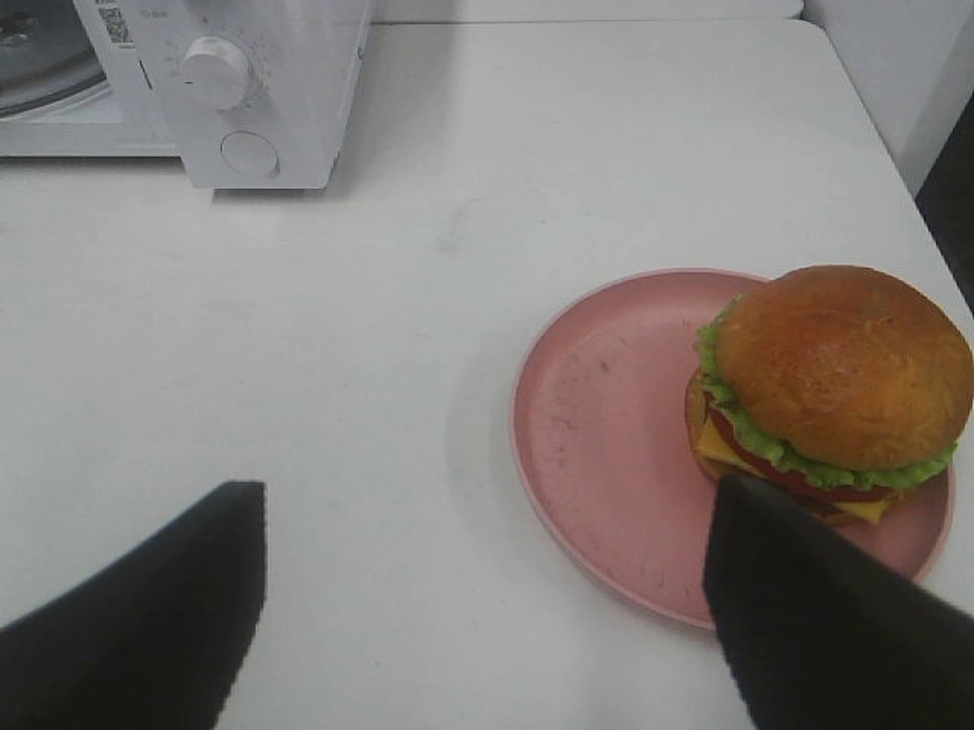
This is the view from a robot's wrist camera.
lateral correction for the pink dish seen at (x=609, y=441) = Right
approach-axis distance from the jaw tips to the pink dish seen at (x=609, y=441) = 0.250 metres
